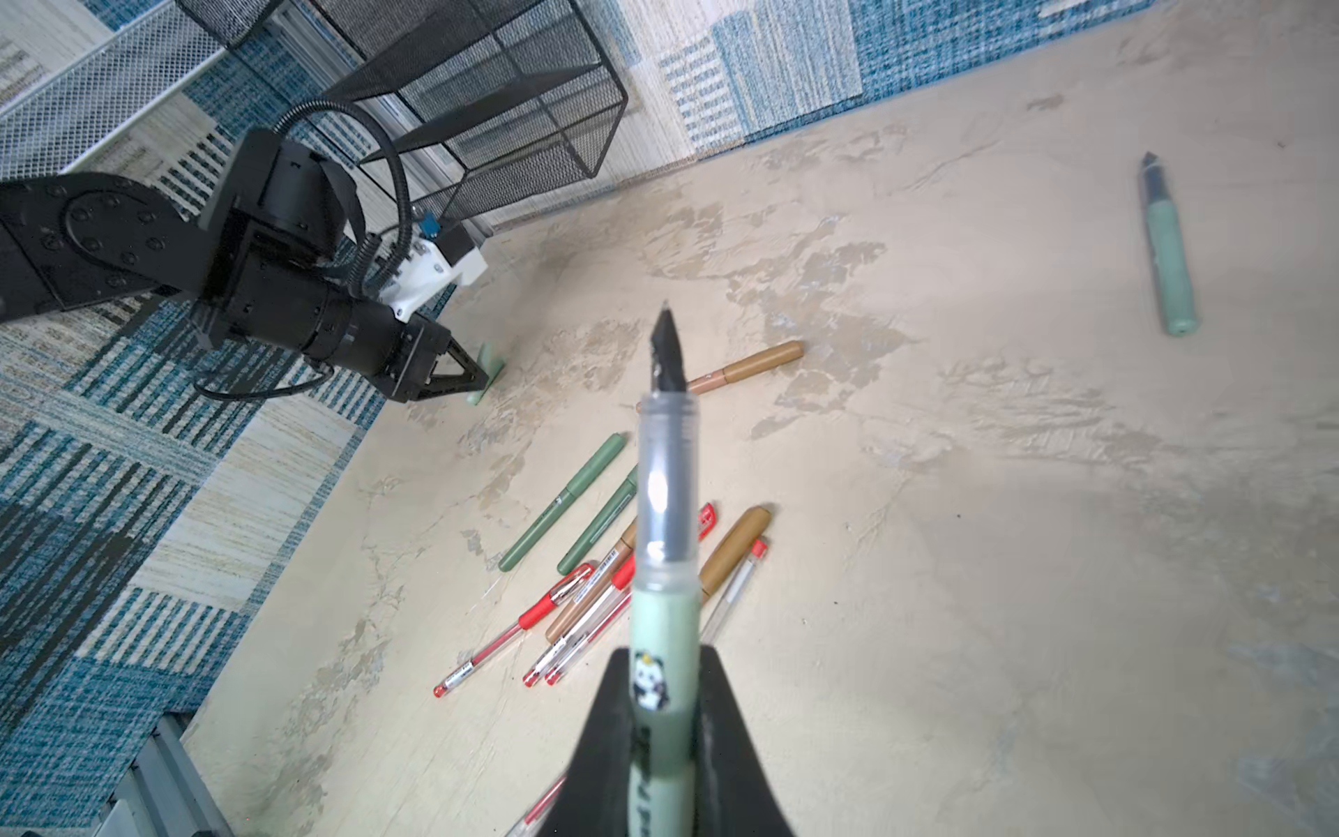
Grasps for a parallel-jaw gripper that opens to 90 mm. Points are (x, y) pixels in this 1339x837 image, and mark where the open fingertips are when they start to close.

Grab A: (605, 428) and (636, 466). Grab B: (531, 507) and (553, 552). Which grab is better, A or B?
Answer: B

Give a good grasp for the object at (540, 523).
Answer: [[564, 471], [589, 515]]

